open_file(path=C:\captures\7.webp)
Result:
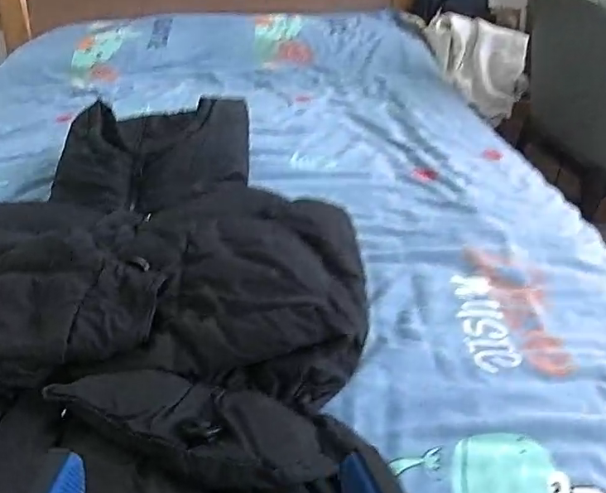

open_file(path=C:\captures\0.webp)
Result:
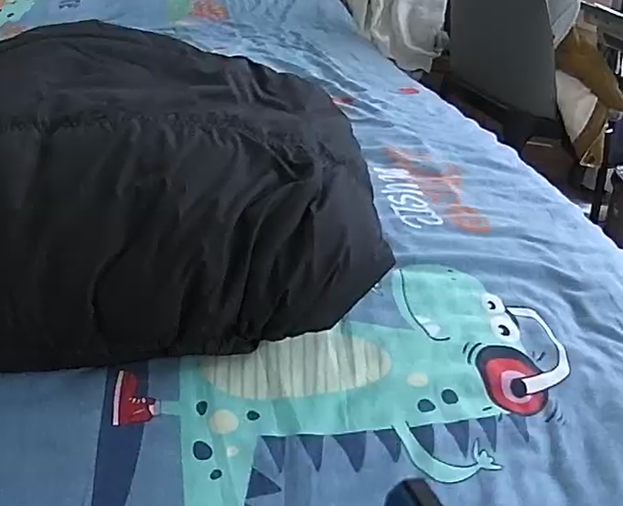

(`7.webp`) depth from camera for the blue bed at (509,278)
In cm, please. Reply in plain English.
The camera sees the blue bed at (509,278) at a depth of 57.6 cm.
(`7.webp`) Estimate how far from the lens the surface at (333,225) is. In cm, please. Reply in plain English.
The camera sees the surface at (333,225) at a depth of 53.0 cm.
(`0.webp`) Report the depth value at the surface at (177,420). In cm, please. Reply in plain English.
The picture puts the surface at (177,420) at a depth of 34.9 cm.
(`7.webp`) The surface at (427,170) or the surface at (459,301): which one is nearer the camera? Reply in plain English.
Of the two, the surface at (427,170) and the surface at (459,301), the one nearest the camera is the surface at (459,301).
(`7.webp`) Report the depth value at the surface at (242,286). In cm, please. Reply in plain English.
Measured from the camera, the surface at (242,286) is 41.4 cm away.
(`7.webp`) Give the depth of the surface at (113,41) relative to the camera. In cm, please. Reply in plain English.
The camera depth at the surface at (113,41) is 146.1 cm.
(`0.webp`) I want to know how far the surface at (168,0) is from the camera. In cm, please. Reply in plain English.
The surface at (168,0) lies at roughly 150.1 cm from the camera.
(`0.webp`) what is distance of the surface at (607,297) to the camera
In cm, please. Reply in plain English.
Measured from the camera, the surface at (607,297) is 53.5 cm away.
